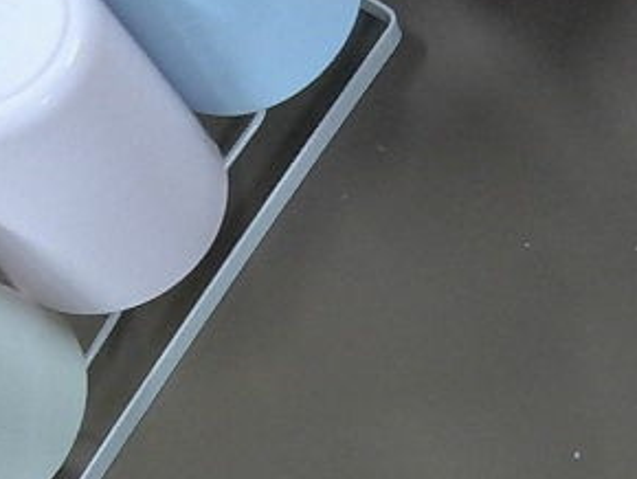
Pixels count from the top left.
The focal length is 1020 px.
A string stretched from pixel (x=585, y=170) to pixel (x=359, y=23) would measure 11 centimeters.
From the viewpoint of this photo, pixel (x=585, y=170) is 37 centimeters away.
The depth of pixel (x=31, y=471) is 29 centimeters.
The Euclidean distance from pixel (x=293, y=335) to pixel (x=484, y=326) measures 7 centimeters.
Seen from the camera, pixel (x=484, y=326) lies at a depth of 37 centimeters.
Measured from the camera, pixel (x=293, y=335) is 38 centimeters away.
